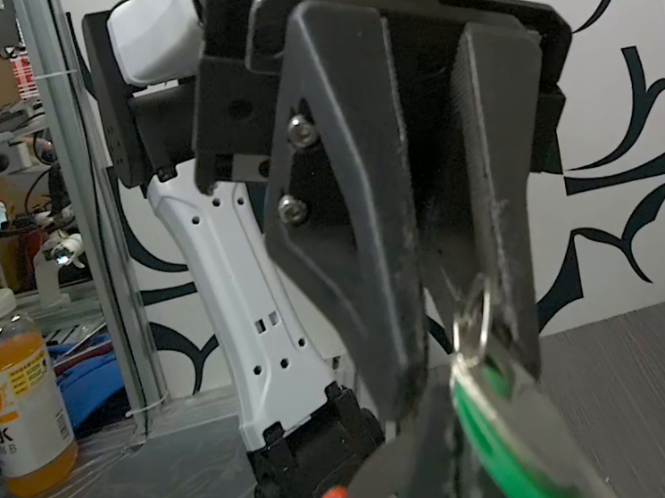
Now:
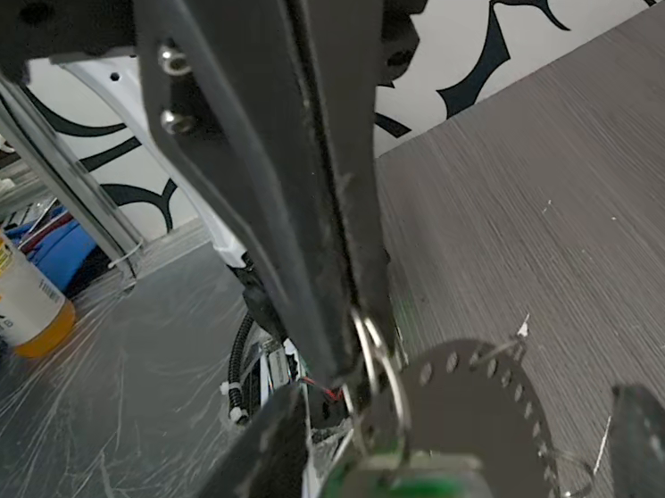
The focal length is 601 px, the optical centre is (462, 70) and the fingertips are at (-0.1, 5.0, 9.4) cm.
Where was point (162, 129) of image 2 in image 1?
[276, 216]
